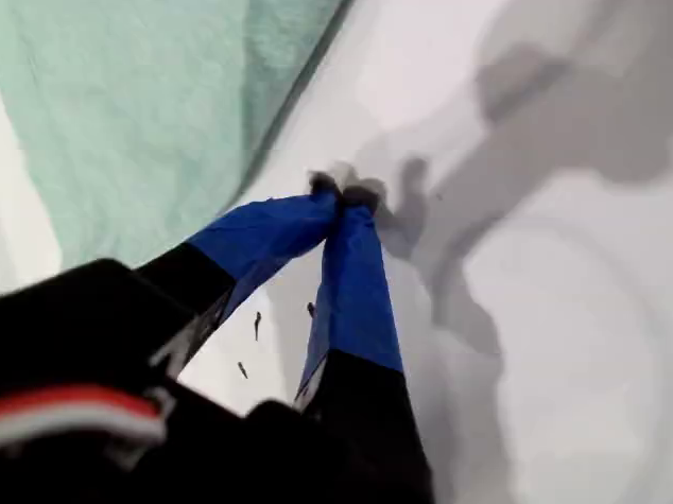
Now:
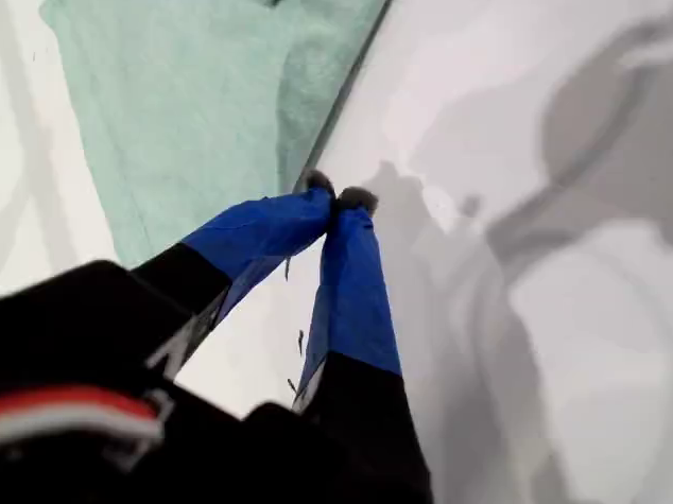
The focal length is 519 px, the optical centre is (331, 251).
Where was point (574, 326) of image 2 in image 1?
[580, 415]
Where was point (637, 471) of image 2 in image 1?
out of view
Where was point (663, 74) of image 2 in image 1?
out of view
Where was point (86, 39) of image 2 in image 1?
out of view
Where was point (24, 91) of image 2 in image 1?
out of view
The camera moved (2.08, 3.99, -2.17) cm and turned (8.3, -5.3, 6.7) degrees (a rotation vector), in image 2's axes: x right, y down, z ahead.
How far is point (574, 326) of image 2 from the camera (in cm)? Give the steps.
Same point in image 1: (580, 415)
Lens distortion: small
Corrected for the turn = (580, 415) rotated by (-8.3, 5.3, -6.7) degrees = (683, 476)
Parallax in y = 476 - 326 = 150 px
Pixels from centre = 476 - 251 = 225 px
Depth = (focal length × move down - pixels from centre × move ahead) / parallax = (519 × 3.99 - 225 × (-2.17)) / 150 = (2070.81 - (-488.25)) / 150 = 2559.06 / 150 = 17.1 cm
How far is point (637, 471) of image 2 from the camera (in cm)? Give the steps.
Same point in image 1: out of view, so can't triangulate
Estimated depth ≈ 16.1 cm
